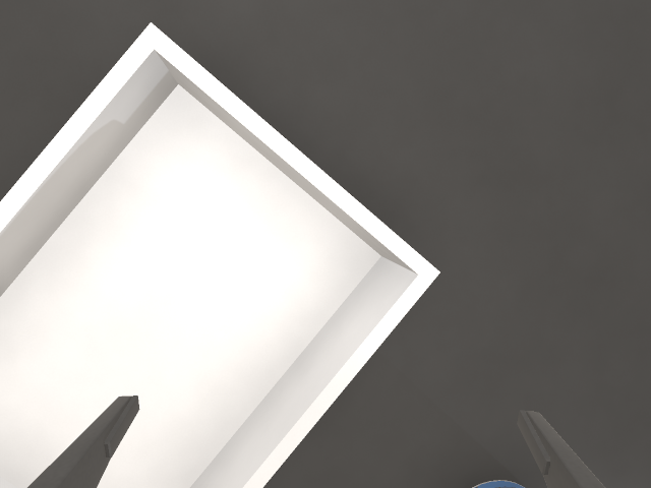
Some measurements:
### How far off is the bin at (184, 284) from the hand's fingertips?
approx. 16.5 cm

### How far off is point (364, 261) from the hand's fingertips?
approx. 16.2 cm

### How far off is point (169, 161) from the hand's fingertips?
approx. 18.0 cm

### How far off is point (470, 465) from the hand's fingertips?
approx. 22.3 cm

